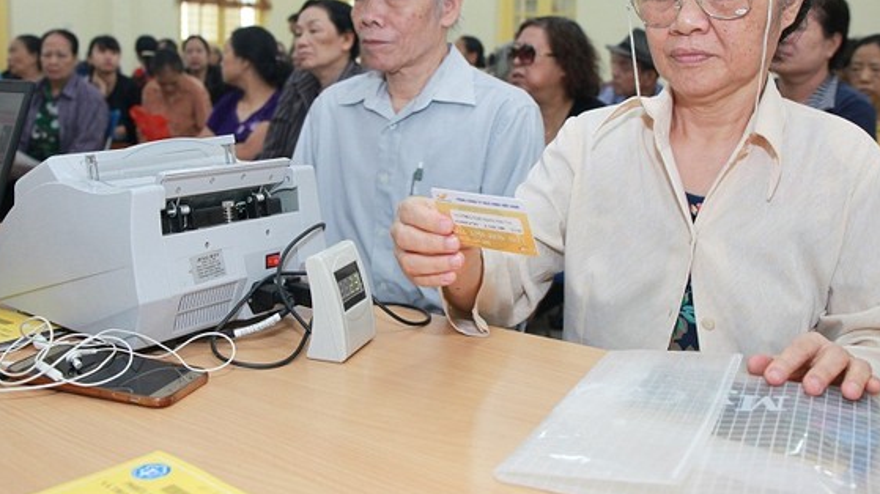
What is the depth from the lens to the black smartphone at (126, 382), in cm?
103.9
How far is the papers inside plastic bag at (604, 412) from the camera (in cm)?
88.7
